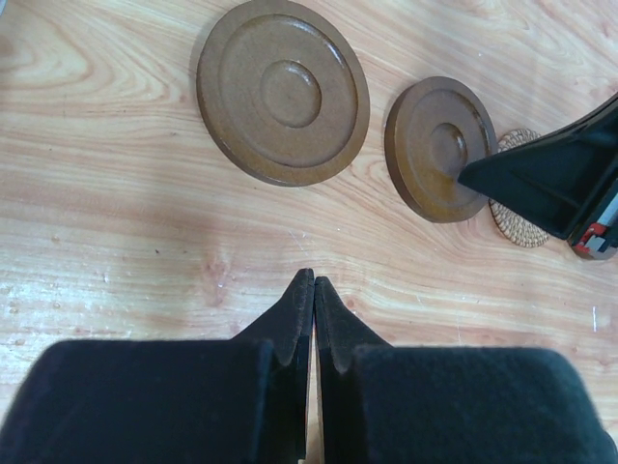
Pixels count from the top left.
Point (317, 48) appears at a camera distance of 23.2cm.
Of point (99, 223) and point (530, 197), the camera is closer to point (99, 223).
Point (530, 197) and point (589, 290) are 21.8cm apart.
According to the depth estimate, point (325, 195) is 24.3cm from the camera.
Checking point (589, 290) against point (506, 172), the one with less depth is point (506, 172).
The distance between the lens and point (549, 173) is 23.5cm.
